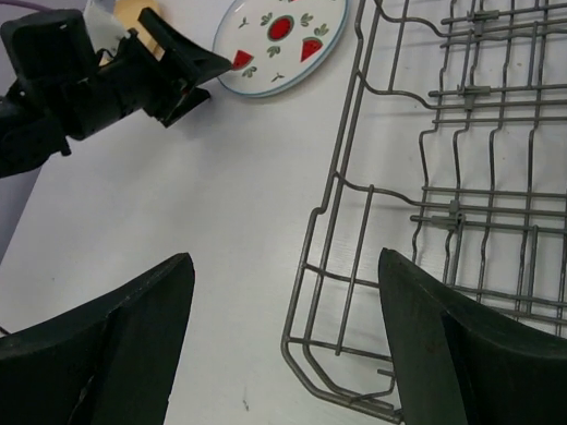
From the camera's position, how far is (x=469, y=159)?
38.6 cm

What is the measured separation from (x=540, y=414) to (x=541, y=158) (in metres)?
0.360

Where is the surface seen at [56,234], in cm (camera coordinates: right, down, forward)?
(-36.3, 3.5, 70.0)

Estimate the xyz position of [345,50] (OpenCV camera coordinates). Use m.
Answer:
(0.073, -0.192, 0.501)

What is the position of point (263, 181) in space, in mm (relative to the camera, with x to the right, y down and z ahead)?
(-23, -37, 507)

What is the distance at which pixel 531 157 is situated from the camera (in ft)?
1.168

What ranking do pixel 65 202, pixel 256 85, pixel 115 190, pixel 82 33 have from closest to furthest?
pixel 82 33
pixel 256 85
pixel 115 190
pixel 65 202

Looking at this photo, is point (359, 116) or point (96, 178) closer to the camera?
point (359, 116)

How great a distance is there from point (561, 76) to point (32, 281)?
2.490 feet

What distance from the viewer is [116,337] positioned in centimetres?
8.8

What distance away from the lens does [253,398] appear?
0.432m

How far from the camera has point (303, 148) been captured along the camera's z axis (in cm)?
49.1

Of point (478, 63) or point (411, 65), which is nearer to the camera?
point (478, 63)

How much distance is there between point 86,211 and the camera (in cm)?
67.6

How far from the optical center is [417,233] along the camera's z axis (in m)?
0.391

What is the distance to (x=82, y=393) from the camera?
7.6 centimetres

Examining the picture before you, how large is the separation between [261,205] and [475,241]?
237 millimetres

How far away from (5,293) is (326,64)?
634mm

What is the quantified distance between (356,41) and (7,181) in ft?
2.148

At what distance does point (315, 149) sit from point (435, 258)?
0.597 feet

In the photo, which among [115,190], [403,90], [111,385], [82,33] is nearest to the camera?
[111,385]

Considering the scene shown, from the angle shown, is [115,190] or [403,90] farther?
[115,190]

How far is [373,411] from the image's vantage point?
0.300 meters
